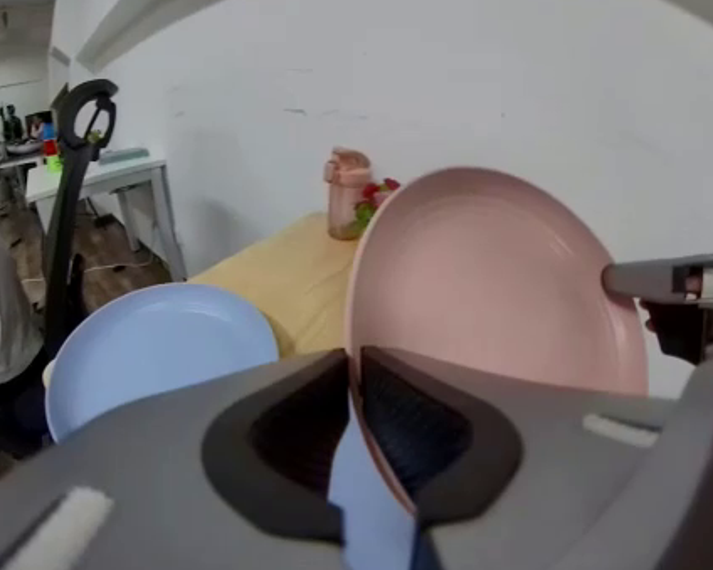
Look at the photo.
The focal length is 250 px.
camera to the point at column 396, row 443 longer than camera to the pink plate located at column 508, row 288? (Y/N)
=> N
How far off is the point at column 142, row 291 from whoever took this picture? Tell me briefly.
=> Depth: 272 millimetres.
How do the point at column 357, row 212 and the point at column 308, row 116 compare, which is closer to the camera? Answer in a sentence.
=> I'd say the point at column 357, row 212.
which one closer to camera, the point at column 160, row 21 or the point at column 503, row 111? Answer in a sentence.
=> The point at column 503, row 111 is closest.
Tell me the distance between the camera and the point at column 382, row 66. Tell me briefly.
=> Maybe 368 millimetres.
